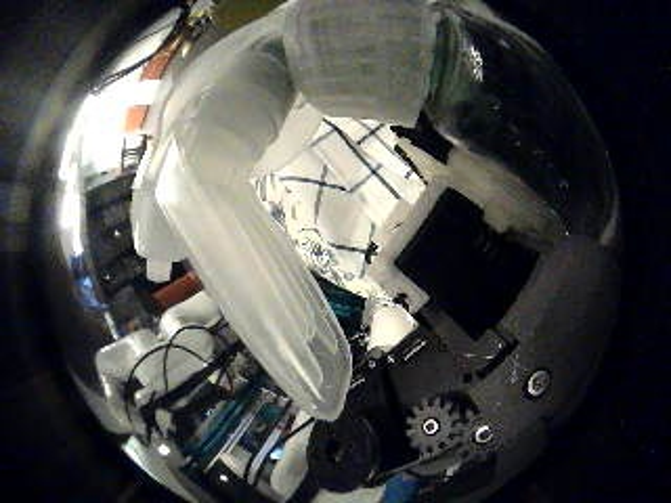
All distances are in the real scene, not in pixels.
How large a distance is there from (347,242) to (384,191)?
0.191 ft

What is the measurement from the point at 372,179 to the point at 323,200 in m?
0.05

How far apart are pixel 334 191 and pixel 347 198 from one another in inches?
0.52

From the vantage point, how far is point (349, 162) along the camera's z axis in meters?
0.14

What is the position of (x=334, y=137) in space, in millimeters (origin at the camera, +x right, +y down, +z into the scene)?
(1, -109, 136)

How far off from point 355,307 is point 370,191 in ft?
1.16

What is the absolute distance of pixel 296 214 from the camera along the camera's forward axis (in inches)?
11.91

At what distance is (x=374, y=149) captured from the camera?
0.432 ft

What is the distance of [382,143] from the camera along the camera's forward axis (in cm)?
13.0

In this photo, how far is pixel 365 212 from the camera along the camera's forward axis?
0.14m

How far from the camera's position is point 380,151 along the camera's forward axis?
0.13 meters

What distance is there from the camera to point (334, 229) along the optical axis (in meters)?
0.15

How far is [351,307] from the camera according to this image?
42.5 cm

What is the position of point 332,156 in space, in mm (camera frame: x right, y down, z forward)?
(-1, -88, 140)

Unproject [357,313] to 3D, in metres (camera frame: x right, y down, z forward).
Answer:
(0.068, 0.182, 0.425)

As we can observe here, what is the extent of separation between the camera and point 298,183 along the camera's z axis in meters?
0.15
